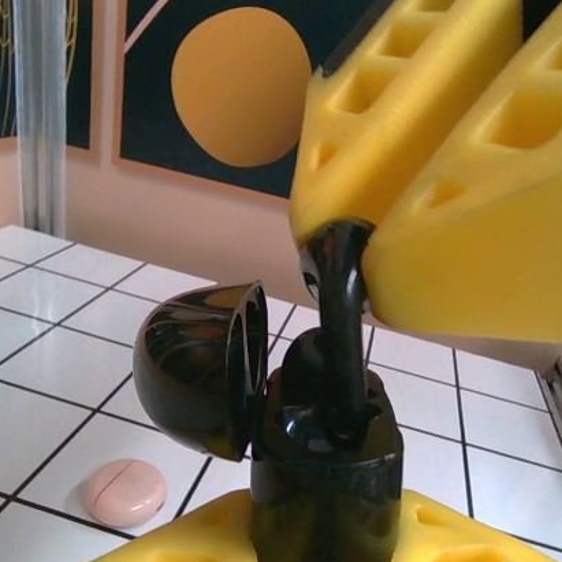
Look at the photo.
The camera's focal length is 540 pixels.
Q: The pale pink round disc at pixel (123, 495): how wide in cm? Number only.
A: 5.2
Q: Tell me how far into the scene the pale pink round disc at pixel (123, 495) sits, measured from the camera. Use cm. Number only.
A: 33.2
